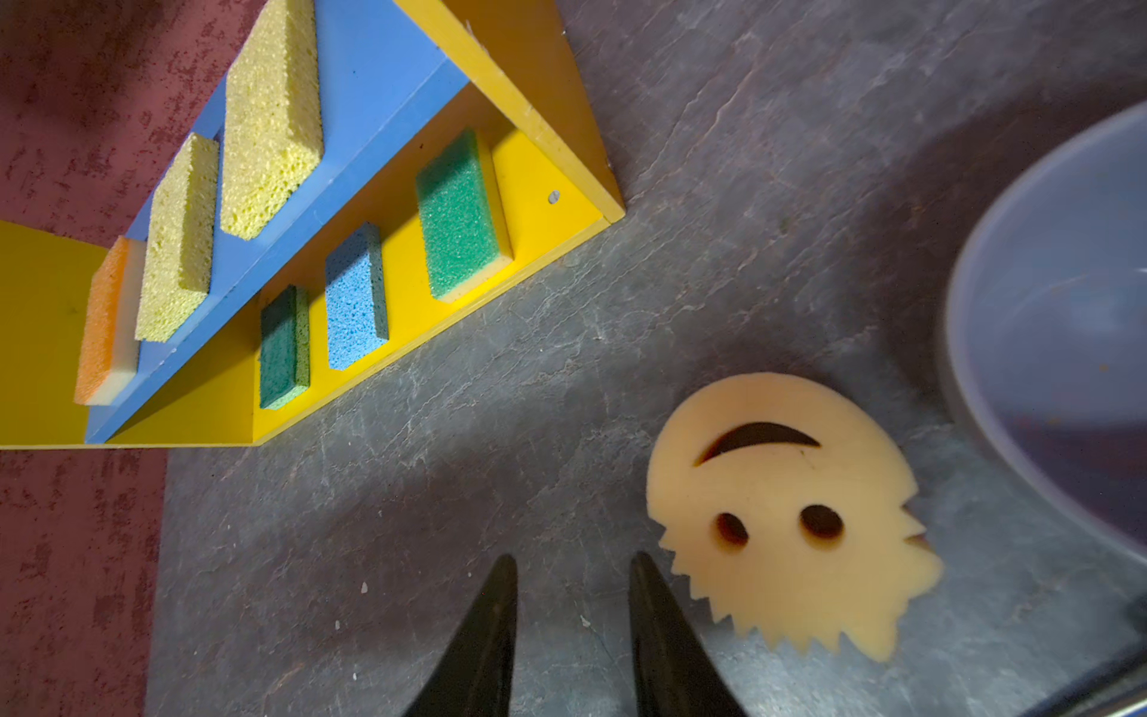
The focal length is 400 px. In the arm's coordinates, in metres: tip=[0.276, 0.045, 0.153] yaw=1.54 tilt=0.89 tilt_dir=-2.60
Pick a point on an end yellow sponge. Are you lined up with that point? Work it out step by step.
End yellow sponge: at (181, 230)
Where the gripper would land if it went straight down: (693, 519)
Offset right in the picture ≈ -0.269 m
Offset up in the picture ≈ 0.156 m
Picture right, in the arm's axes = (cos(yaw), sin(yaw)) = (cos(1.54), sin(1.54)) = (0.031, 1.000)
Picture up, in the arm's axes = (-sin(yaw), cos(yaw)) = (-1.000, 0.031)
Move = offset right × picture right + offset up × picture up = -0.269 × (0.031, 1.000) + 0.156 × (-1.000, 0.031) = (-0.164, -0.264) m
New position = tip + move = (0.276, 0.045) + (-0.164, -0.264) = (0.112, -0.219) m
Distance to move = √((-0.164)² + (-0.264)²) = 0.311 m
Lined up (within 0.02 m)? 0.311 ≥ 0.02, so no
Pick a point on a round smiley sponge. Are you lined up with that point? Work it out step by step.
Round smiley sponge: at (782, 484)
Where the gripper would land if it went straight down: (693, 519)
Offset right in the picture ≈ 0.038 m
Offset up in the picture ≈ 0.015 m
Picture right, in the arm's axes = (cos(yaw), sin(yaw)) = (cos(1.54), sin(1.54)) = (0.031, 1.000)
Picture up, in the arm's axes = (-sin(yaw), cos(yaw)) = (-1.000, 0.031)
Move = offset right × picture right + offset up × picture up = 0.038 × (0.031, 1.000) + 0.015 × (-1.000, 0.031) = (-0.014, 0.038) m
New position = tip + move = (0.276, 0.045) + (-0.014, 0.038) = (0.262, 0.083) m
Distance to move = √((-0.014)² + 0.038²) = 0.040 m
Lined up (within 0.02 m)? 0.040 ≥ 0.02, so no
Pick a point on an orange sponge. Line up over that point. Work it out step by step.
Orange sponge: at (109, 349)
Where the gripper would land if it went straight down: (693, 519)
Offset right in the picture ≈ -0.389 m
Offset up in the picture ≈ 0.099 m
Picture right, in the arm's axes = (cos(yaw), sin(yaw)) = (cos(1.54), sin(1.54)) = (0.031, 1.000)
Picture up, in the arm's axes = (-sin(yaw), cos(yaw)) = (-1.000, 0.031)
Move = offset right × picture right + offset up × picture up = -0.389 × (0.031, 1.000) + 0.099 × (-1.000, 0.031) = (-0.111, -0.386) m
New position = tip + move = (0.276, 0.045) + (-0.111, -0.386) = (0.165, -0.341) m
Distance to move = √((-0.111)² + (-0.386)²) = 0.402 m
Already lined up (within 0.02 m)? 0.402 ≥ 0.02, so no
